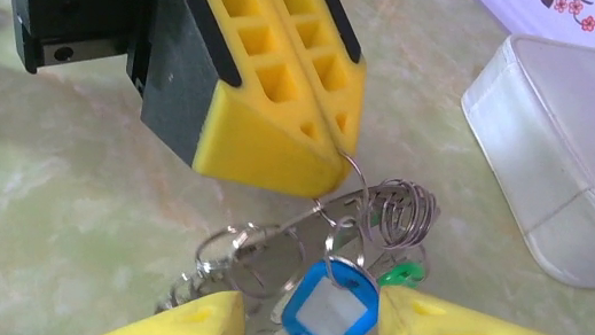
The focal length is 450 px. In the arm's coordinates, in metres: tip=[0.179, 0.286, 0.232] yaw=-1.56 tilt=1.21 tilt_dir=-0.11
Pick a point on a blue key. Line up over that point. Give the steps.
Blue key: pixel (329, 312)
Spot straight below the gripper: below the image
Offset right in the image ≈ 0.012 m
Offset up in the image ≈ 0.010 m
Image right, in the arm's axes = (cos(yaw), sin(yaw)) = (cos(-1.56), sin(-1.56)) = (0.011, -1.000)
Image up, in the arm's axes = (-sin(yaw), cos(yaw)) = (1.000, 0.011)
Move = offset right · image right + offset up · image up = 0.012 · (0.011, -1.000) + 0.010 · (1.000, 0.011) = (0.010, -0.012) m
New position = tip + move = (0.179, 0.286) + (0.010, -0.012) = (0.189, 0.274) m
Length of the move = √(0.010² + (-0.012)²) = 0.016 m
Lined up before moving (within 0.02 m)? 0.016 < 0.02, so yes
